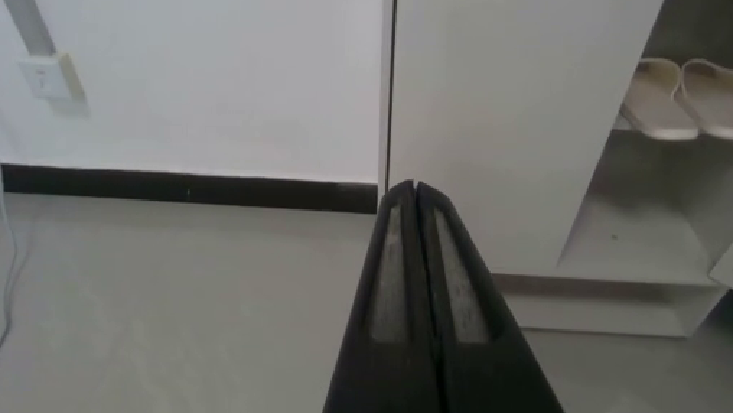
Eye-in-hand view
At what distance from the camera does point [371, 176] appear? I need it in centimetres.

about 79.9 centimetres

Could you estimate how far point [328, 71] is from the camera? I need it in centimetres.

about 69.8 centimetres

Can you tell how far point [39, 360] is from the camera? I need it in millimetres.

about 654 millimetres

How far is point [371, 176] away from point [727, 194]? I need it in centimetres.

about 50.0 centimetres

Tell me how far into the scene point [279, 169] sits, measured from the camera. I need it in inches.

about 31.8 inches

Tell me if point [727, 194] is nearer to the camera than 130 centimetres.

yes

